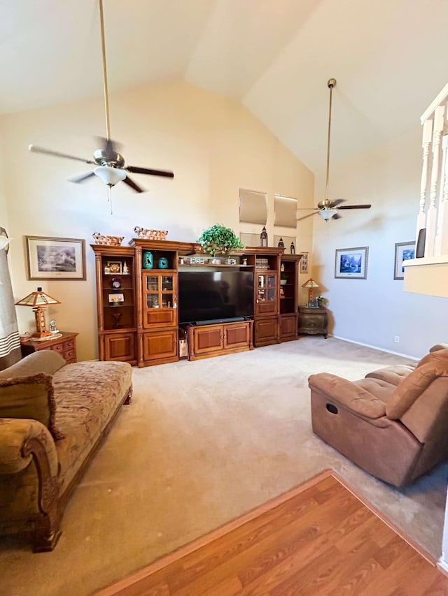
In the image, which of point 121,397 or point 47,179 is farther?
point 47,179

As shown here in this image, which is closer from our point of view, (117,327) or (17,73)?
(17,73)

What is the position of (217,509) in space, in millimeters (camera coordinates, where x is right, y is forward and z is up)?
(-43, 1638, -1365)

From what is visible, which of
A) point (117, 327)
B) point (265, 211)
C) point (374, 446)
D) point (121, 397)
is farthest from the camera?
point (265, 211)

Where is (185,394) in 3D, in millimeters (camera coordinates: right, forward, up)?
(-491, 3217, -1222)

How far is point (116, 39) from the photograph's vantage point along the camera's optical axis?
2.94 metres

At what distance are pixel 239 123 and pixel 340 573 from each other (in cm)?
646

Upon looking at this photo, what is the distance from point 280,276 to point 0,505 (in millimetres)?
5258

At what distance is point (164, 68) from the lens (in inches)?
159

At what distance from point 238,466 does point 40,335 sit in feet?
10.4

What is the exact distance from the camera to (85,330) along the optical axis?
4.29m

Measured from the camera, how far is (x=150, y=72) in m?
3.98

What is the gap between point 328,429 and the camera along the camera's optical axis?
2176mm

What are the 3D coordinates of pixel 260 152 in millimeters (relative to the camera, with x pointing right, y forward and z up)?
(794, 5605, 3208)

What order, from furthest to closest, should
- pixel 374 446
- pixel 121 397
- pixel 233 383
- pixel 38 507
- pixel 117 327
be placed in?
pixel 117 327
pixel 233 383
pixel 121 397
pixel 374 446
pixel 38 507

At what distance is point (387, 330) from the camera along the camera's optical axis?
4.93m

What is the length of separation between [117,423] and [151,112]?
494 centimetres

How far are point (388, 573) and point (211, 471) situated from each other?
1.14 metres

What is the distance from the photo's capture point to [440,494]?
5.64 feet

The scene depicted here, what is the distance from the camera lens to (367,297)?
5254mm

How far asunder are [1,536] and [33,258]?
3.52m

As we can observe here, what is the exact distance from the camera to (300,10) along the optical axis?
3332 mm
